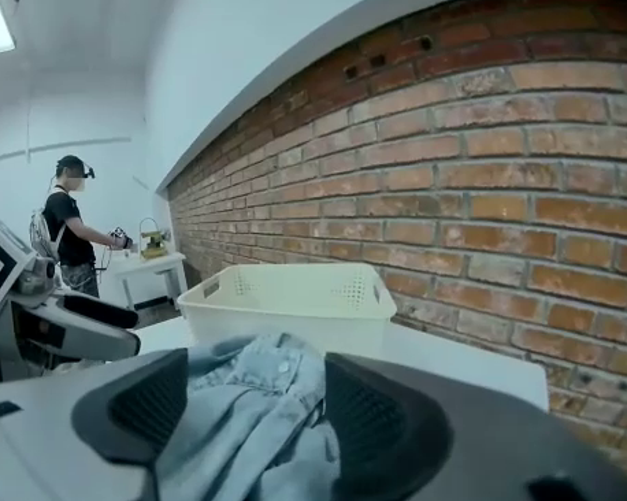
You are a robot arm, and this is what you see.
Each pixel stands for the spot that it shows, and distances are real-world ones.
Compute the norm of the vector from the point at [323, 240] to the point at [305, 173]. Tell me briefly.
Estimated: 0.215 m.
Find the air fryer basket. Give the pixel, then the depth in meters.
I don't see the air fryer basket anywhere in the frame.
Is a person visible? Return a boolean.
True
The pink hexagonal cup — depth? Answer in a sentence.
I can't answer that: there isn't a pink hexagonal cup in the photo.
Estimate the true distance between the point at [315, 318] and the basket near [293, 304]. Tell me briefly.
Straight line: 0.270 m.
